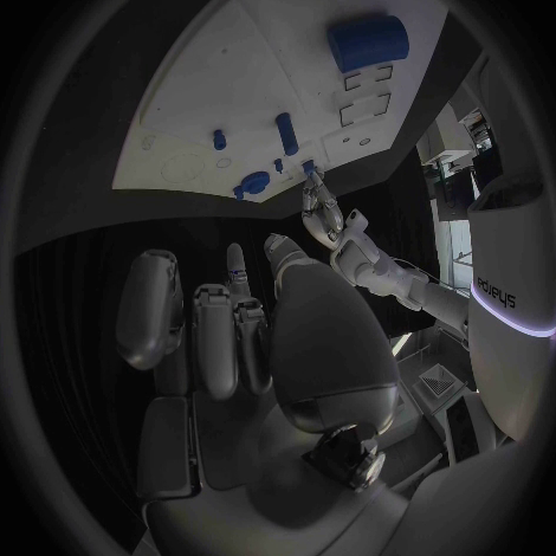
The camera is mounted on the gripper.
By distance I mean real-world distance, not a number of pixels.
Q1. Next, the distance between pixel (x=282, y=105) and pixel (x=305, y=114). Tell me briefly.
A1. Around 2.1 inches, point to point.

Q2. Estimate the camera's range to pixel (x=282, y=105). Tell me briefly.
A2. 5.0 inches, roughly.

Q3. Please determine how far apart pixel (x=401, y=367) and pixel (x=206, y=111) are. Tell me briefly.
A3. approx 109.2 inches

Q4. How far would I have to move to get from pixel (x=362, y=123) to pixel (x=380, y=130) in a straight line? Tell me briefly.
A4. ~2.3 inches

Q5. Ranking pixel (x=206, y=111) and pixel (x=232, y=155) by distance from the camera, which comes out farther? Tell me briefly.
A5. Pixel (x=232, y=155) is further away.

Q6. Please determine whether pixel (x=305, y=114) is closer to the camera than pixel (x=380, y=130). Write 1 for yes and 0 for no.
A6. 1

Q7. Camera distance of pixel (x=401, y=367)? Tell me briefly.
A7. Approximately 70.2 inches.

